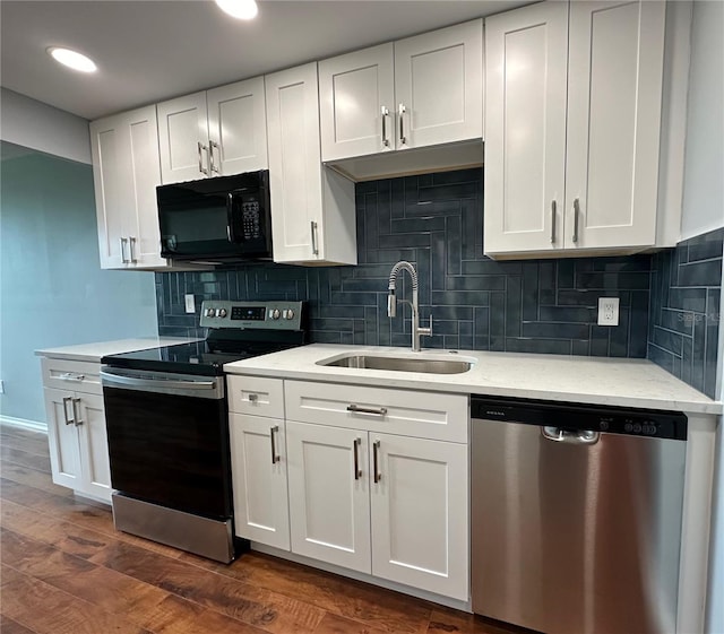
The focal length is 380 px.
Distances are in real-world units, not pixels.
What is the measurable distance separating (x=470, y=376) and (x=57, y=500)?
268 centimetres

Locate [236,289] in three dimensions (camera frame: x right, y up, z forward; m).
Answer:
(-0.81, 0.18, 2.50)

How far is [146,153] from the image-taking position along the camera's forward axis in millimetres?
2238

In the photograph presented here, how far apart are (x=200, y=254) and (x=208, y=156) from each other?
527mm

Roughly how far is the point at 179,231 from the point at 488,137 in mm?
1672

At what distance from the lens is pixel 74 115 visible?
235cm

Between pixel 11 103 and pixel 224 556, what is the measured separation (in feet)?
8.59

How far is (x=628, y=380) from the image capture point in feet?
4.24

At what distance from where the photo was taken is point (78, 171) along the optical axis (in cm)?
304

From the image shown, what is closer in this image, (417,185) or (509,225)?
(509,225)

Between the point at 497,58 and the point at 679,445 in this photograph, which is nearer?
the point at 679,445

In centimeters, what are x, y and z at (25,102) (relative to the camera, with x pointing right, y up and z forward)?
(-188, 120, 215)

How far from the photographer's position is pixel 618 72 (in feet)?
4.36

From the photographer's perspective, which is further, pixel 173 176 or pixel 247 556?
pixel 173 176

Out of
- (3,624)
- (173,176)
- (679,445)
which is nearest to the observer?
(679,445)

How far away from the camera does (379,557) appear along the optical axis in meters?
1.51

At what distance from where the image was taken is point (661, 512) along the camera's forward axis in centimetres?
112

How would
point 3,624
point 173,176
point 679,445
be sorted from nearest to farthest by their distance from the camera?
1. point 679,445
2. point 3,624
3. point 173,176

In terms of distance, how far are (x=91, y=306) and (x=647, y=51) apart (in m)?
3.83

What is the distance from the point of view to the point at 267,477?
5.54 feet

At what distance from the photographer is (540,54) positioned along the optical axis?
1418 millimetres

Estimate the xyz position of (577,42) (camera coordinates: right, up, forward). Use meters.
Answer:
(0.77, 0.98, 1.37)

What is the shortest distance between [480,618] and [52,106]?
3349mm
